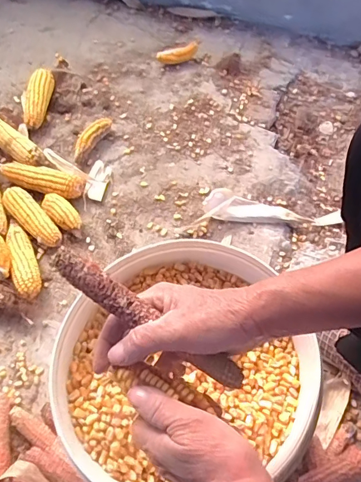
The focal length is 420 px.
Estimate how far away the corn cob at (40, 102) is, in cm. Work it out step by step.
Edges: (46, 69), (28, 128)
True size ~ 13.1 cm
Apparent size = sqrt((46 - 28)**2 + (128 - 69)**2) = 62 px
Depth = focal length * true size / apparent size = 420 * 13.1 / 62 = 88.7 cm
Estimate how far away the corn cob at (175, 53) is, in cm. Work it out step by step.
Edges: (156, 58), (198, 45)
True size ~ 9.9 cm
Apparent size = sqrt((198 - 156)**2 + (58 - 45)**2) = 44 px
Depth = focal length * true size / apparent size = 420 * 9.9 / 44 = 94.5 cm
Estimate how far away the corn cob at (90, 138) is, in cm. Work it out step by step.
Edges: (110, 118), (74, 162)
True size ~ 11.2 cm
Apparent size = sqrt((110 - 74)**2 + (162 - 118)**2) = 57 px
Depth = focal length * true size / apparent size = 420 * 11.2 / 57 = 82.5 cm
